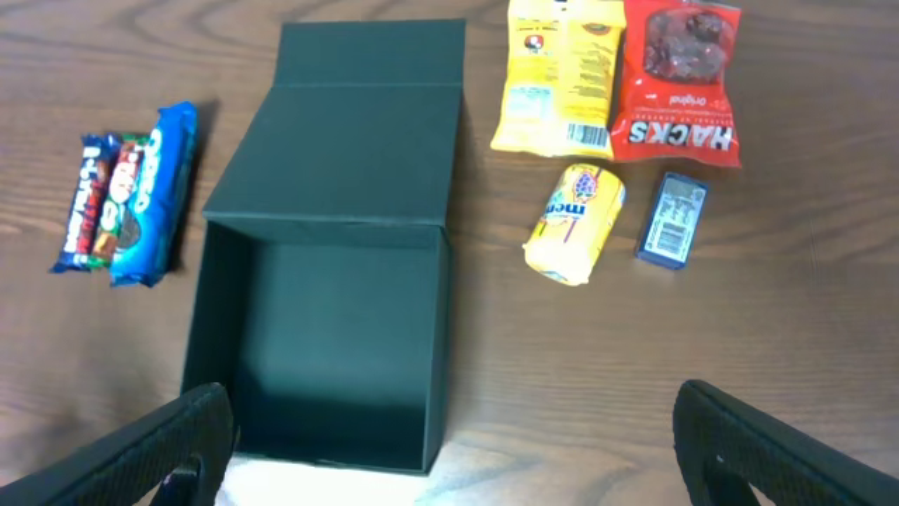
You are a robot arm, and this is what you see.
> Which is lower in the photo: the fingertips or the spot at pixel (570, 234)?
the fingertips
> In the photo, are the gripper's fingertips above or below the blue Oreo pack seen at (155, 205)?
below
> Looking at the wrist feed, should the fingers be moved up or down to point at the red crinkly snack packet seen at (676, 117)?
up
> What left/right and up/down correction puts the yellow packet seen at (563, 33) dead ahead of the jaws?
0.109 metres to the right; 0.081 metres up
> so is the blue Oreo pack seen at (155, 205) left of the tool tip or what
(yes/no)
yes
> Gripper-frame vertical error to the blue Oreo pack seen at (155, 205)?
0.066 metres down
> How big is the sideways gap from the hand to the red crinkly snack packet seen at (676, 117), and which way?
0.202 metres to the right
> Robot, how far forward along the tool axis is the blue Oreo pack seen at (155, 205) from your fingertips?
about 0.327 metres
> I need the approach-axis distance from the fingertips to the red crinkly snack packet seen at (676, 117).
about 0.344 metres
